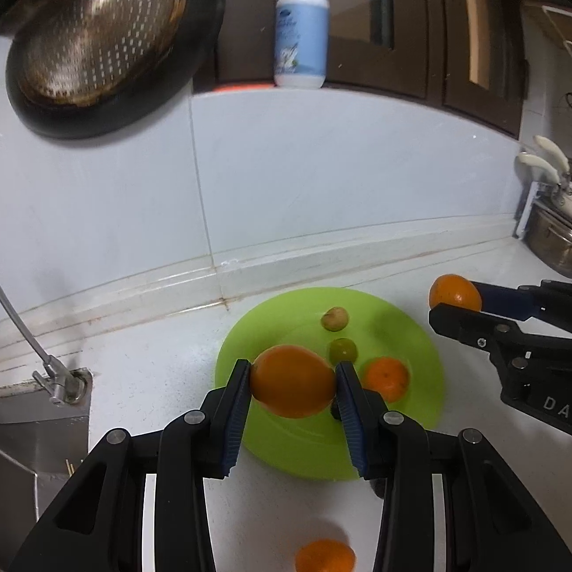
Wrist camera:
Q: Estimate the width of the orange seen at [292, 380]: is it below 8 centimeters? Reply YES or NO.
A: YES
Q: To drag the green plate seen at [307, 447] across to the green fruit seen at [341, 350], does it go up or down in the image?
A: up
Q: Moving the orange seen at [292, 380] so it sits at the green plate seen at [307, 447]: farther from the camera, or closer to the camera?
A: farther
Q: relative to the camera, is the orange seen at [292, 380] farther or closer than the green fruit seen at [341, 350]?
A: closer
